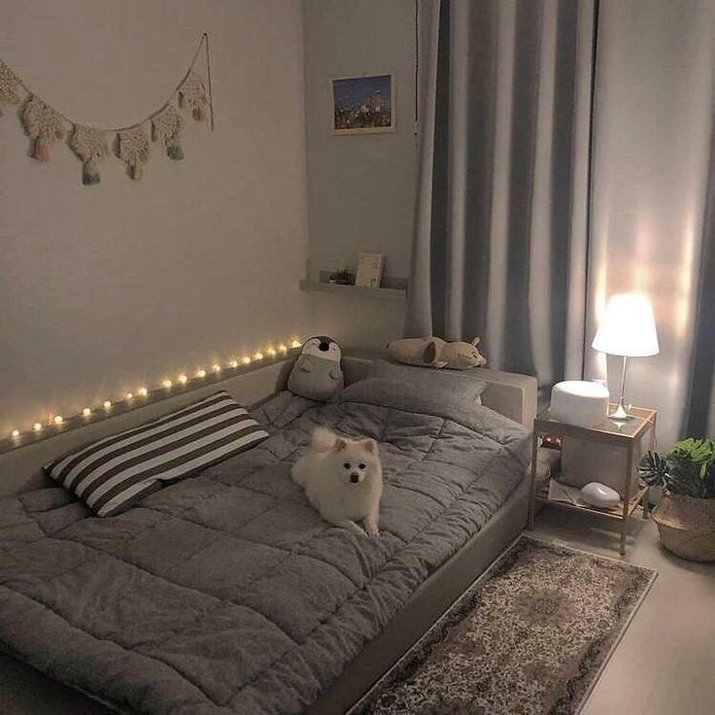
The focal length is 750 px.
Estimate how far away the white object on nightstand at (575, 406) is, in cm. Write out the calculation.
Opposite edges: (549, 403), (608, 403)
Real size: about 23.4 cm
Size in pixels = 608 - 549 = 59 px
Depth = focal length * real size / size in pixels = 750 * 23.4 / 59 = 297.5 cm
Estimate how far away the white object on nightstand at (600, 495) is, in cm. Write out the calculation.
Opposite edges: (580, 490), (619, 503)
Real size: about 16.5 cm
Size in pixels = sqrt((619 - 580)^2 + (503 - 490)^2) = 41 px
Depth = focal length * real size / size in pixels = 750 * 16.5 / 41 = 301.8 cm
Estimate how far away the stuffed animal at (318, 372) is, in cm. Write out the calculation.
Opposite edges: (316, 335), (316, 401)
Real size: about 32.1 cm
Size in pixels = 401 - 335 = 66 px
Depth = focal length * real size / size in pixels = 750 * 32.1 / 66 = 364.8 cm
